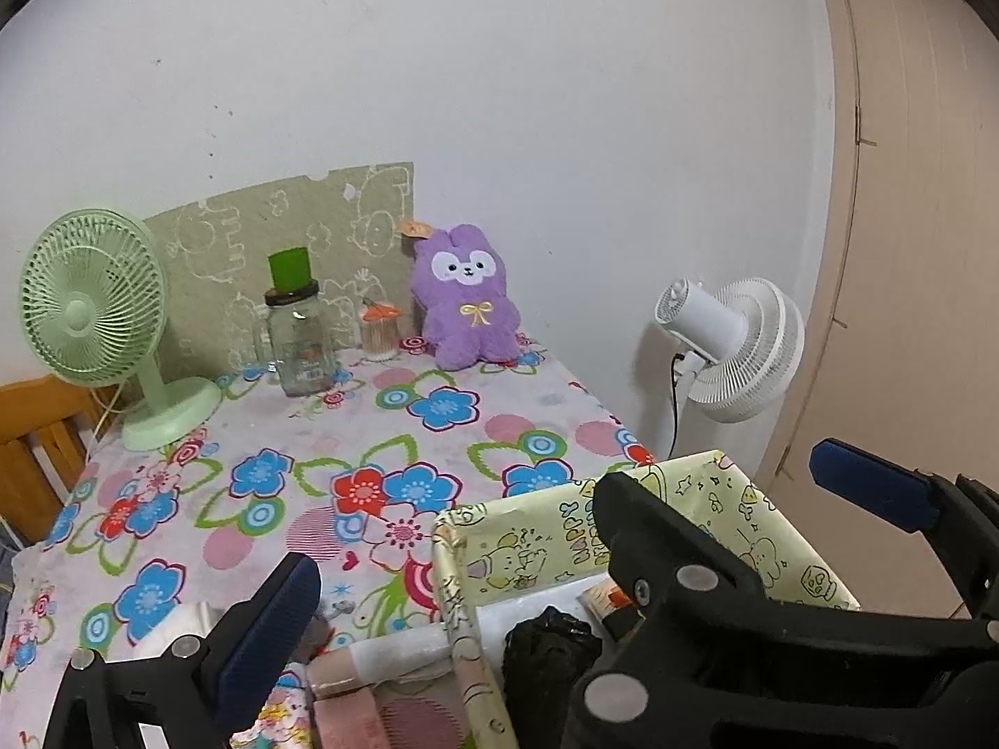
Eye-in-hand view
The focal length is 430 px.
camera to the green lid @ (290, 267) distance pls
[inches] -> It's 17.4in away.
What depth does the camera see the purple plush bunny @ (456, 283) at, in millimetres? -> It's 549mm away.
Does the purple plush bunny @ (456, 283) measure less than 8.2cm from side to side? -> no
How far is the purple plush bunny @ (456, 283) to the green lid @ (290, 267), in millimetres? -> Looks like 220mm.
